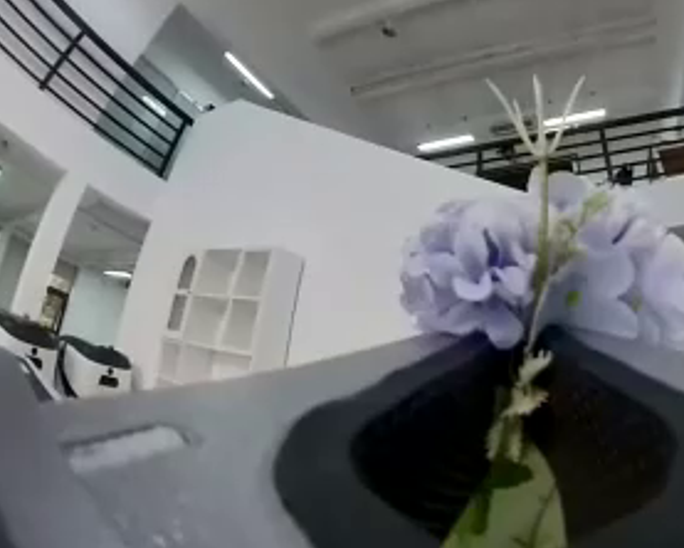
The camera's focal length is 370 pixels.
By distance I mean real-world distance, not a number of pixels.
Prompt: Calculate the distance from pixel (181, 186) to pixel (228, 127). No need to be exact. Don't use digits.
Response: seventy-six centimetres

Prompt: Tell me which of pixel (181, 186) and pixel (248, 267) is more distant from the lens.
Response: pixel (181, 186)

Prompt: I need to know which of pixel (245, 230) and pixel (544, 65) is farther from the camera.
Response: pixel (544, 65)

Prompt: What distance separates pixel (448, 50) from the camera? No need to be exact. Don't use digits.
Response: five hundred forty-three centimetres

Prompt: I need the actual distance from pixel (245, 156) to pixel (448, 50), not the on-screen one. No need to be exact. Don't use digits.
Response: four hundred fourteen centimetres

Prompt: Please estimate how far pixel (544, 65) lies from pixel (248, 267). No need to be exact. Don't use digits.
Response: five hundred seventy centimetres

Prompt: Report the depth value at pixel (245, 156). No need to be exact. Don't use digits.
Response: three hundred fifty-one centimetres

